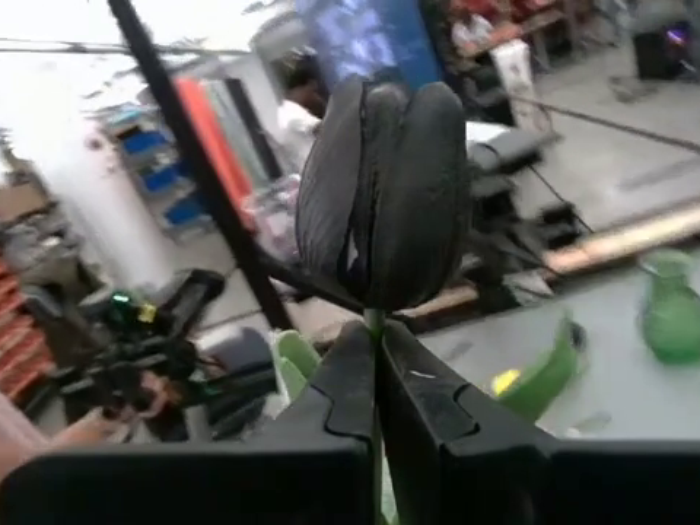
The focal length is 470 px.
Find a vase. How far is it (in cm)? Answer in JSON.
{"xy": [677, 318], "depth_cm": 54.6}
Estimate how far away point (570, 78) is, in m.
5.12
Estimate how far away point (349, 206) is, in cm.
9.6
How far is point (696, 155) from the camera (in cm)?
309.4
